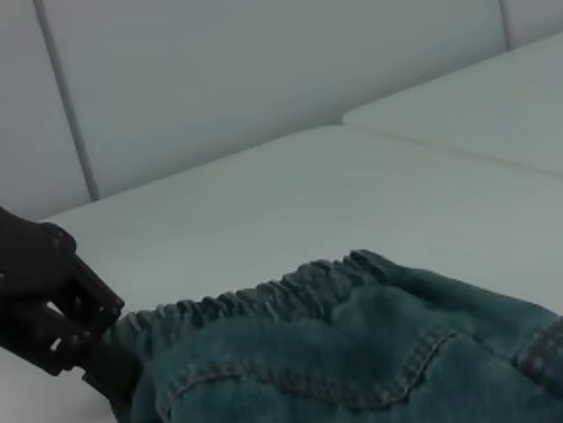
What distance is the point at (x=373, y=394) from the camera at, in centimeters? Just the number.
46.7
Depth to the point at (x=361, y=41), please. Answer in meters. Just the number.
0.954
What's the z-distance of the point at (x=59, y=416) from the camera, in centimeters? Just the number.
54.2
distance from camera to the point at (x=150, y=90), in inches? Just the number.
34.7
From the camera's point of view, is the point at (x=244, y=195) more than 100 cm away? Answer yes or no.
no
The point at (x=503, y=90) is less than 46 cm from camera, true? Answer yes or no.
no
